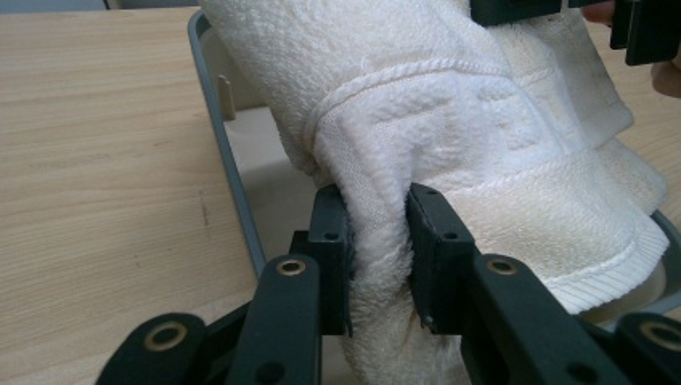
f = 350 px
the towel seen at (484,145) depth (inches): 4.7
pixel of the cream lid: not in this picture
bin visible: Y
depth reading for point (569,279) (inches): 4.6
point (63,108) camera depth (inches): 10.7
